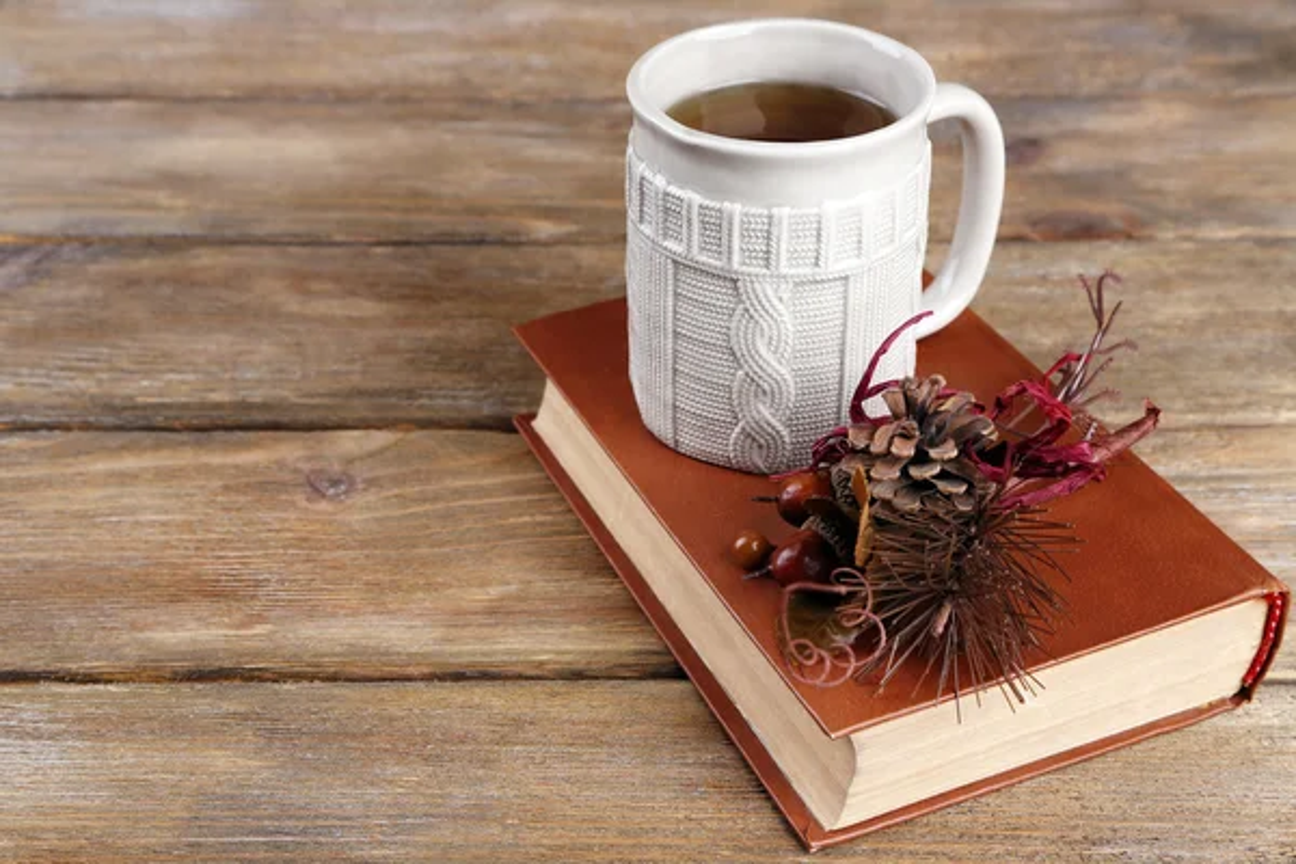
Looking through the camera, the dried floral decoration seen at (x=938, y=523) is about 25.2 inches away.
Along the camera's viewing axis, the pine cone seen at (x=923, y=446) is 25.7 inches out.
The image puts the white ceramic mug seen at (x=787, y=240) at a depth of 26.5 inches.
Between the point at (x=554, y=353) and the book seen at (x=899, y=735), the one that comes first in depth is the book seen at (x=899, y=735).
Judging by eye, the point at (x=448, y=551) is 29.5 inches from the camera.
From the camera's viewpoint, the farther of the point at (x=761, y=353) and the point at (x=500, y=338) is the point at (x=500, y=338).
